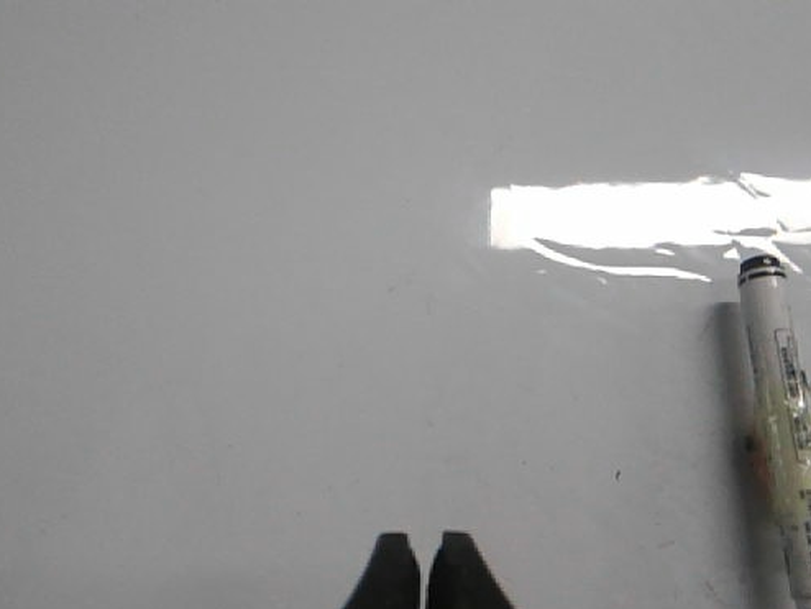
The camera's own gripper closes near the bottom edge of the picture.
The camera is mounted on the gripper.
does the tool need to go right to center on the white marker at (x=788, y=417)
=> Yes
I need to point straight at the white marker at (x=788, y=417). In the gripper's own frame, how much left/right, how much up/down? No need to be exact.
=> Right 0.12 m, down 0.04 m
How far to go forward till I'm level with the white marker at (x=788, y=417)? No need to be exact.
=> 0.14 m
